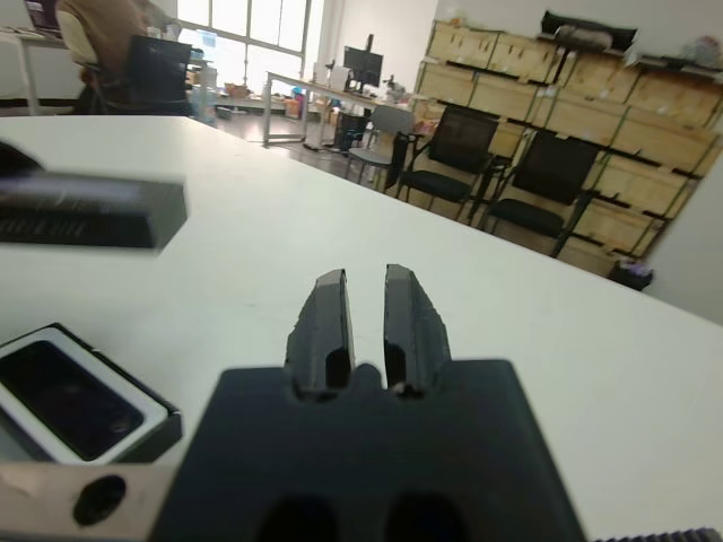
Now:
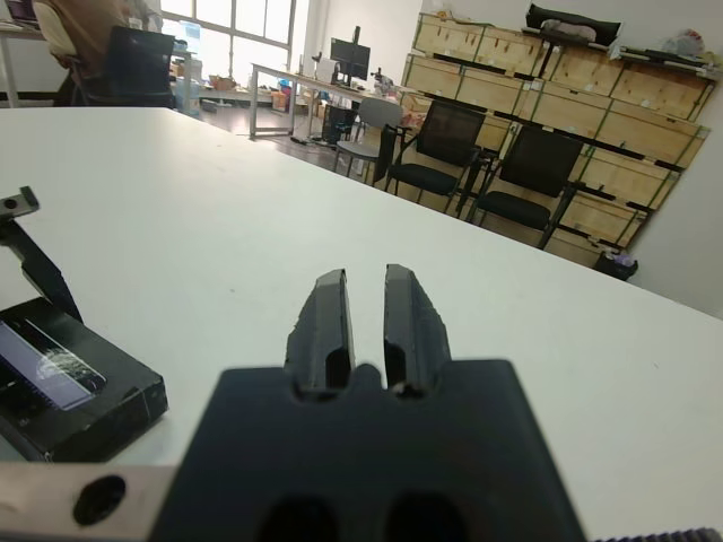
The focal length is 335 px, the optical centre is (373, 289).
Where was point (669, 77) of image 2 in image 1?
[686, 83]
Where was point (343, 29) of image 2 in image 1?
[357, 38]
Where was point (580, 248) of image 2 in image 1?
[594, 257]
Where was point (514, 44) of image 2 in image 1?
[528, 51]
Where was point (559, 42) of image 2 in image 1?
[574, 48]
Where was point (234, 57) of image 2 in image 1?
[249, 65]
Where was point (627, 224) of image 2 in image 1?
[643, 233]
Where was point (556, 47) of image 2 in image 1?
[571, 54]
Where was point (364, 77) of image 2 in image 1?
[376, 84]
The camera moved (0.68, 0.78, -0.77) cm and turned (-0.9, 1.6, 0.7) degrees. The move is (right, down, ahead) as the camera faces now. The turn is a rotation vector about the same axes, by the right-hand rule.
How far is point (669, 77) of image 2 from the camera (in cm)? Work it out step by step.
Same point in image 1: (686, 83)
Lens distortion: too large to triangulate
Depth by eye ≈ 227.3 cm
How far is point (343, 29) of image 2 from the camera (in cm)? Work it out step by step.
Same point in image 1: (357, 38)
Lens distortion: small
With the camera's turn undone = (357, 38) rotated by (0.9, -1.6, -0.7) degrees = (344, 29)
Shift in x = 344 - 343 = 1 px, too small to triangulate
Depth by eye ≈ 405.2 cm
